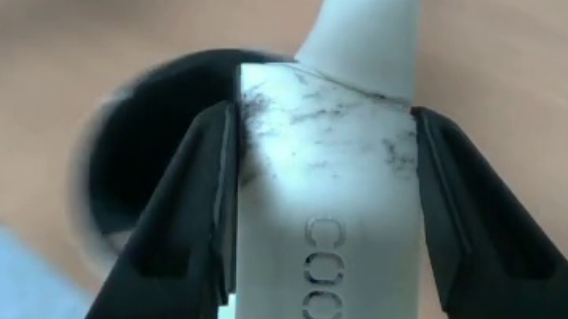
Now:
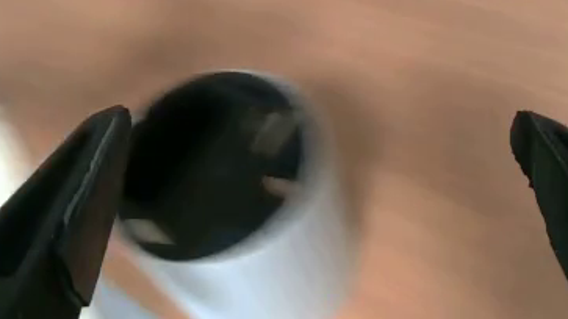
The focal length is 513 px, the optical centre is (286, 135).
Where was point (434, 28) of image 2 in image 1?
[442, 20]
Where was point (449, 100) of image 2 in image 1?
[456, 100]
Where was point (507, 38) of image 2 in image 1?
[519, 39]
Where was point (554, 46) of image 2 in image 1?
out of view
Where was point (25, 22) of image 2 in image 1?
out of view
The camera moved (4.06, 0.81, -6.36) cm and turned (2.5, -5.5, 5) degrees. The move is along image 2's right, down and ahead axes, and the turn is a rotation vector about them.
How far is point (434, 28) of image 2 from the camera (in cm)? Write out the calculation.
In image 1: (442, 20)
Lens distortion: small
With the camera's turn undone = (442, 20) rotated by (-2.5, 5.5, -5) degrees = (486, 24)
Shift in x = 486 − 434 = 52 px
Pixels from centre = 486 − 286 = 200 px
Depth = (focal length × move right − pixels from centre × move ahead) / shift = (513 × 4.06 − 200 × (-6.36)) / 52 = (2082.78 − (-1272)) / 52 = 3354.78 / 52 = 64.5 cm
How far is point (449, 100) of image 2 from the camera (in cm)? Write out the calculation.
In image 1: (456, 100)
Lens distortion: small
With the camera's turn undone = (456, 100) rotated by (-2.5, 5.5, -5) degrees = (509, 104)
Shift in x = 509 − 449 = 60 px
Pixels from centre = 509 − 286 = 223 px
Depth = (focal length × move right − pixels from centre × move ahead) / shift = (513 × 4.06 − 223 × (-6.36)) / 60 = (2082.78 − (-1418.28)) / 60 = 3501.06 / 60 = 58.4 cm
